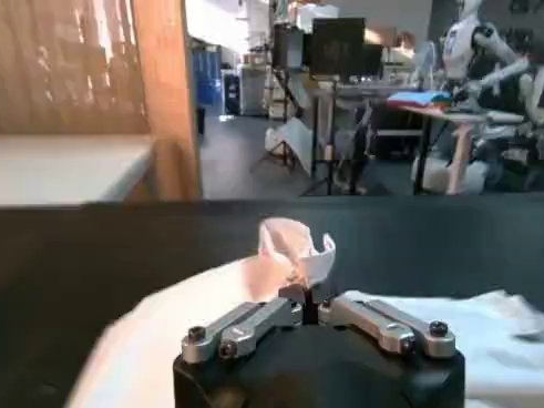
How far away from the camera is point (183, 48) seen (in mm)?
966

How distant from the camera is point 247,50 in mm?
5530

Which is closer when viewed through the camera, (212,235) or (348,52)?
(212,235)

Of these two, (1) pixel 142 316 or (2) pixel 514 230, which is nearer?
(1) pixel 142 316

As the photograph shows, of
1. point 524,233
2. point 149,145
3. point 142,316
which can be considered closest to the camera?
point 142,316

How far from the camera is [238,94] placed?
5798mm

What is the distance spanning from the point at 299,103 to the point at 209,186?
1544 mm

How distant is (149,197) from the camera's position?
4.113 ft

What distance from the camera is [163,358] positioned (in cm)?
30.7

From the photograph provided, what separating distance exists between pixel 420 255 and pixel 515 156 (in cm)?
320.9

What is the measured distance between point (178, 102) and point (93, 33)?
1.481 feet

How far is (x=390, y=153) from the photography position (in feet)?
13.827

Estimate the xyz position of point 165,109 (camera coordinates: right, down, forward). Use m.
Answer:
(-0.334, -0.299, 1.169)

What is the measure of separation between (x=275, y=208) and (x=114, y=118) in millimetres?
981

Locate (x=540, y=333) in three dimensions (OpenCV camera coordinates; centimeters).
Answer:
(24.9, 12.0, 32.6)

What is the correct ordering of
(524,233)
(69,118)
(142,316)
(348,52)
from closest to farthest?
(142,316) < (524,233) < (69,118) < (348,52)

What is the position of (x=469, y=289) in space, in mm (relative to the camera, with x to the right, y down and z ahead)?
(219, 95, 394)

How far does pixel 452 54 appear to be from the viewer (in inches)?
110.80

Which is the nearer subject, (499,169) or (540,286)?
(540,286)

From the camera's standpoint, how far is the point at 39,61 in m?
1.264

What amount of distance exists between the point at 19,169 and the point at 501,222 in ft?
3.241

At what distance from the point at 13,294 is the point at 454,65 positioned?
321.2cm

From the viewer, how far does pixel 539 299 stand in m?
0.374
